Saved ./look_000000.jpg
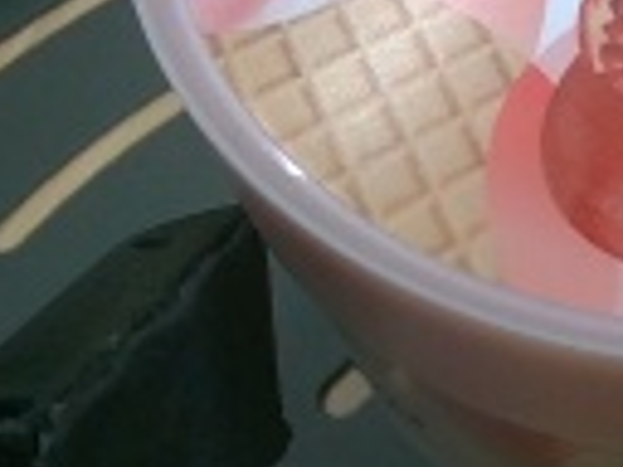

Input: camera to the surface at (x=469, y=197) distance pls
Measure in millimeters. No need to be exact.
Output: Somewhere near 66mm.
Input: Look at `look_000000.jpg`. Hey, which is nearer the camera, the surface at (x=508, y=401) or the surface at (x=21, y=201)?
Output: The surface at (x=508, y=401), by the look of it.
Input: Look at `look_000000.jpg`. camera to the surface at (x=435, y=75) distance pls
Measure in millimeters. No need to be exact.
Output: Close to 70mm.
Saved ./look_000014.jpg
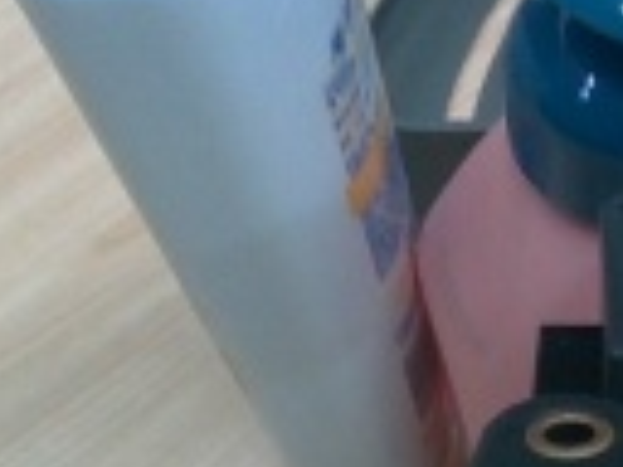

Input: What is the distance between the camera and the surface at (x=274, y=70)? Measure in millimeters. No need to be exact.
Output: That's 132mm.
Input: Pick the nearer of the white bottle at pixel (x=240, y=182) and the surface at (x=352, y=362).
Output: Going with the white bottle at pixel (x=240, y=182).
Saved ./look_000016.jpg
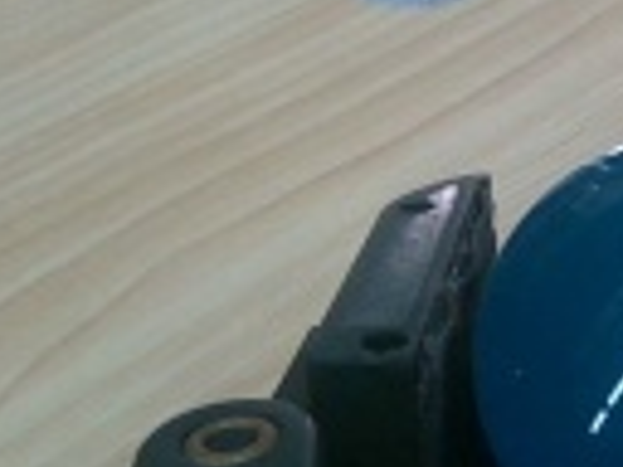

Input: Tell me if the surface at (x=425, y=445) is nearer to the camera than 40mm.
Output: No
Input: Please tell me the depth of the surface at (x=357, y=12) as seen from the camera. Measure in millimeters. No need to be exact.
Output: Depth: 288mm.
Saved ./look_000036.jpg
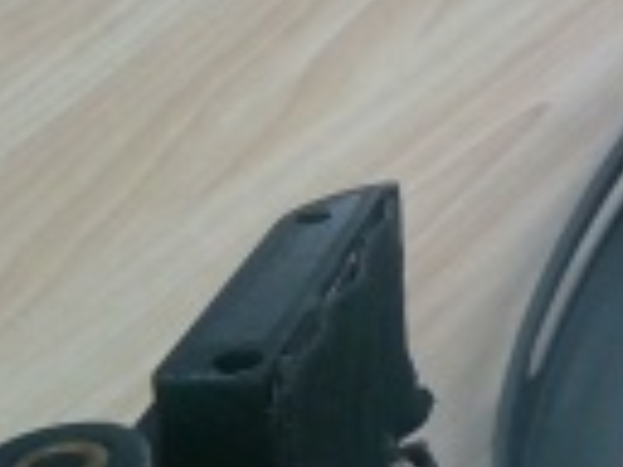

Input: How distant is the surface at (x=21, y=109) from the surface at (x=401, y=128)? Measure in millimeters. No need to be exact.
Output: About 122mm.
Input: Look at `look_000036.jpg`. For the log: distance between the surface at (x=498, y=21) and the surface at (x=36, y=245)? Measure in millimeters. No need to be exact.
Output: Looks like 151mm.
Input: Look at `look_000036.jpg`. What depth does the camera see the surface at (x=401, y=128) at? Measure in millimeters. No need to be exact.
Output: 318mm.
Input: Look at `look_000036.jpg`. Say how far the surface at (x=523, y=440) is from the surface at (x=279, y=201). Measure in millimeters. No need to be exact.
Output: Approximately 108mm.
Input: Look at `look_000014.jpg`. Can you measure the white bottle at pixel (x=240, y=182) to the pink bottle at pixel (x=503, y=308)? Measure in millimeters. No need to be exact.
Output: They're about 46mm apart.
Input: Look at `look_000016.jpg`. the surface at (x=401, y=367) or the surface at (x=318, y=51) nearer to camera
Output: Should be the surface at (x=401, y=367).
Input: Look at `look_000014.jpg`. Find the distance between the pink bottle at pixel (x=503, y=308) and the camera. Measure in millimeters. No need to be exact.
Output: The pink bottle at pixel (x=503, y=308) sits about 161mm away.
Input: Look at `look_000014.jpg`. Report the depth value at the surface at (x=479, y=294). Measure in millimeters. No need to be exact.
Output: Around 166mm.
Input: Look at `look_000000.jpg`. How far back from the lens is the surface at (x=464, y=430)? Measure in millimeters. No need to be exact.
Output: About 86mm.
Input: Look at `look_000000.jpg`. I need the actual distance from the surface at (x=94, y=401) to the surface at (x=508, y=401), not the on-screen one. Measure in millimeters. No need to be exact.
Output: Roughly 27mm.
